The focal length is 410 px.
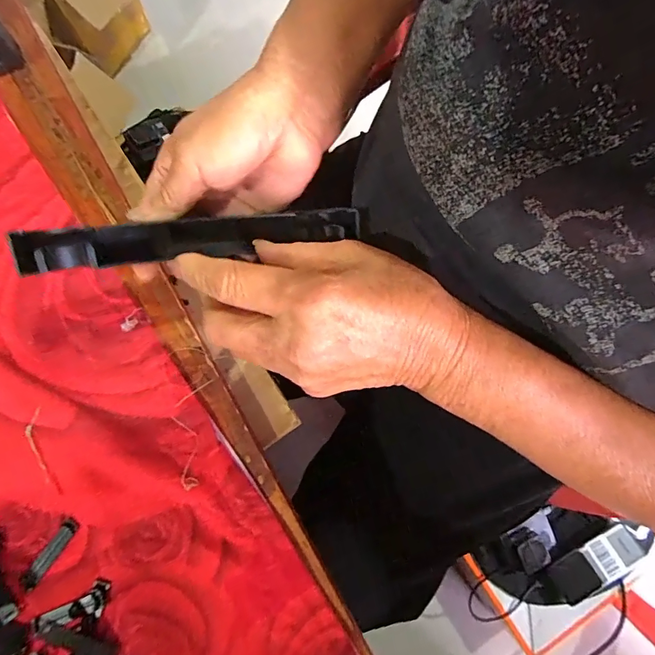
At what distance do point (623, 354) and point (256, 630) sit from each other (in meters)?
0.266

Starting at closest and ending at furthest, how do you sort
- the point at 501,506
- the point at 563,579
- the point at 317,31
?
the point at 317,31, the point at 501,506, the point at 563,579

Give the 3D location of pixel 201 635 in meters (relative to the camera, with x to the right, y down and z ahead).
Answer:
(-0.080, 0.194, 0.262)

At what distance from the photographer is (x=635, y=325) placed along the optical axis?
174 millimetres

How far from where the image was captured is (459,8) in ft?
0.641

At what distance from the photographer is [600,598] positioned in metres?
0.576

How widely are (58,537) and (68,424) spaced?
73 mm

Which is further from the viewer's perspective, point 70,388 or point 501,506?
point 501,506

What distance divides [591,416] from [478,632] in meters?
0.688

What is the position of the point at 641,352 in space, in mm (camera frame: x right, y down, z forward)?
(140, 11, 177)

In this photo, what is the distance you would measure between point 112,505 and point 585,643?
0.804 meters

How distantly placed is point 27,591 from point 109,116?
87.9cm

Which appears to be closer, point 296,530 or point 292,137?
point 292,137

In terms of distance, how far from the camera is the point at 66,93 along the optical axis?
369mm

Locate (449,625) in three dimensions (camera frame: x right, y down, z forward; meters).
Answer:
(0.207, 0.502, 0.688)

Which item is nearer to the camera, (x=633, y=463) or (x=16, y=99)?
(x=633, y=463)

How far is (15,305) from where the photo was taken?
1.021 feet

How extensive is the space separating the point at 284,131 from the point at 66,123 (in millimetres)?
251

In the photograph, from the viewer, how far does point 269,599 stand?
263mm

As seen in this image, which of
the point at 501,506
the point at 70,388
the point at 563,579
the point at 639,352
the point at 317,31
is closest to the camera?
the point at 639,352

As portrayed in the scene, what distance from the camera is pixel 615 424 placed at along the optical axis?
7.61 inches

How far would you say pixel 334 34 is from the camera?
229 mm

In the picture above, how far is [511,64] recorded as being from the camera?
0.169 meters
